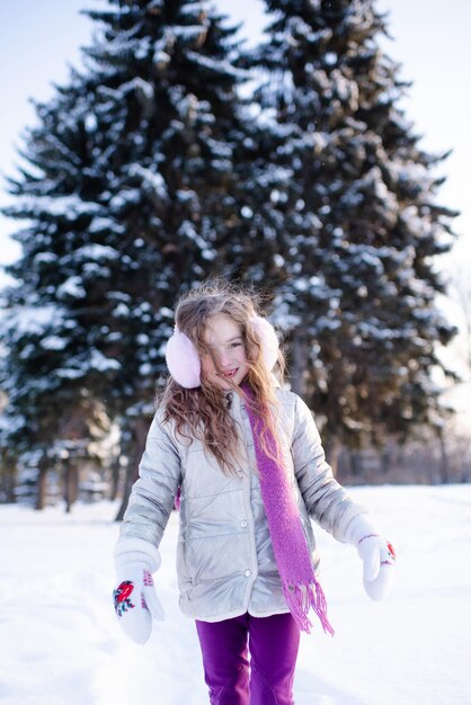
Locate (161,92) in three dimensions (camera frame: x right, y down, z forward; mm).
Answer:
(-1647, -5795, 12047)

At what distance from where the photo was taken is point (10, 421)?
14.9m

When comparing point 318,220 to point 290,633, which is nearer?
point 290,633

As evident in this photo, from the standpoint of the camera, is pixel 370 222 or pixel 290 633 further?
pixel 370 222

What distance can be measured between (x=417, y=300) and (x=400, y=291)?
0.51 metres

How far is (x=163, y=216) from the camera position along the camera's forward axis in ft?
38.3

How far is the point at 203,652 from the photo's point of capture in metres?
1.93

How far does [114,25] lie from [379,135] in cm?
739

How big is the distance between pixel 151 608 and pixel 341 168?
12863mm

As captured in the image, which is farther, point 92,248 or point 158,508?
point 92,248

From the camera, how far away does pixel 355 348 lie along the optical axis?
515 inches

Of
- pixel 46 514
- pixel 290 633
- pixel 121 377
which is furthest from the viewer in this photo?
pixel 46 514

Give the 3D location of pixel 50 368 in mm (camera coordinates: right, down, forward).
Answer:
(-3983, 351, 11602)

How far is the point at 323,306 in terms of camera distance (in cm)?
1202

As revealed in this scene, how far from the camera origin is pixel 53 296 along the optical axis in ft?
39.4

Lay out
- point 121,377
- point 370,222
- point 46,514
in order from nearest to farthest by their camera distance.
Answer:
point 121,377 < point 370,222 < point 46,514

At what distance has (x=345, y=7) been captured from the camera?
13.4m

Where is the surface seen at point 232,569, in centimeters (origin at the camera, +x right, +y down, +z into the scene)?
(-1, 73, 181)

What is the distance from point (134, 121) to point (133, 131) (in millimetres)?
222

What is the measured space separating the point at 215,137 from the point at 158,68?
1.92m

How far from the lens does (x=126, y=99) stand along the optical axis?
11.7 metres

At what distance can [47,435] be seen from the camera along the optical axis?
575 inches

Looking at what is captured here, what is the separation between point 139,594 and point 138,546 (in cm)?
15
